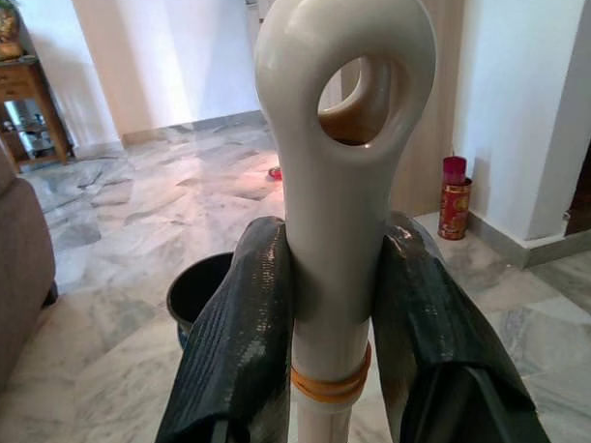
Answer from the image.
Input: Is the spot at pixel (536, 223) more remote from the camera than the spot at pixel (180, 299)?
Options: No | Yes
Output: Yes
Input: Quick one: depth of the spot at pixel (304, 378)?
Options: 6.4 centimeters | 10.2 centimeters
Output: 10.2 centimeters
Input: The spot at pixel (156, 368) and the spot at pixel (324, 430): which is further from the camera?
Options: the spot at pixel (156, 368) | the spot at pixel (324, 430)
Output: the spot at pixel (156, 368)
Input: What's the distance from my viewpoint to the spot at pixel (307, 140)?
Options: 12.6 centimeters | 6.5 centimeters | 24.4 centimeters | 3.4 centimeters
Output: 6.5 centimeters
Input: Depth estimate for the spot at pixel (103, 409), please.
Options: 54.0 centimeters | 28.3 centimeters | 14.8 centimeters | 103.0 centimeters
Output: 103.0 centimeters
